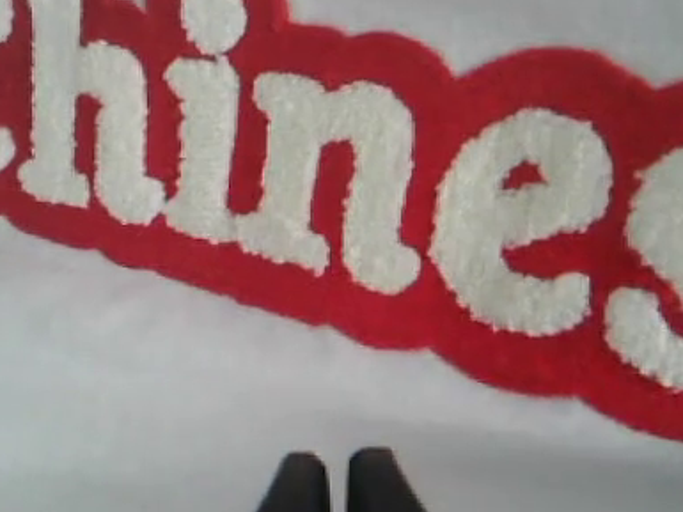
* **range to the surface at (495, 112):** 19 cm.
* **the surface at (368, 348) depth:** 21 cm.
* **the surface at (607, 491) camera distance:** 19 cm.
